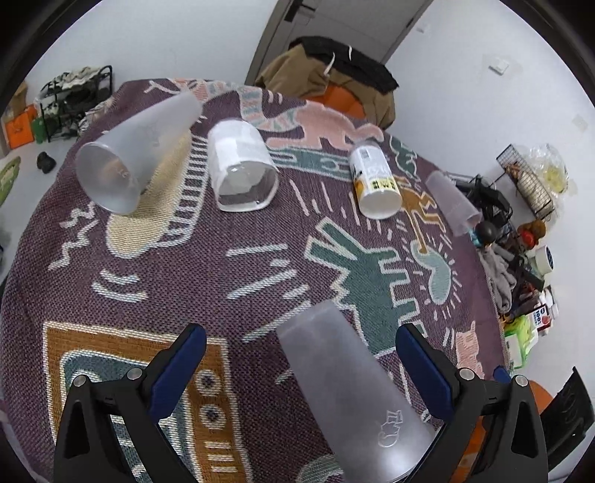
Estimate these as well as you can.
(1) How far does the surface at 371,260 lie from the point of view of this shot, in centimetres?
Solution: 27.7 cm
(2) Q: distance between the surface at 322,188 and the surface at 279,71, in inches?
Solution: 29.6 in
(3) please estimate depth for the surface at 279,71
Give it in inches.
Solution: 26.8 in
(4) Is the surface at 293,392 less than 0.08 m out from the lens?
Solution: No
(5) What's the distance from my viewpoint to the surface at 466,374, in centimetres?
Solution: 6.1 cm
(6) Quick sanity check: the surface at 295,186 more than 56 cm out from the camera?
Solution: No
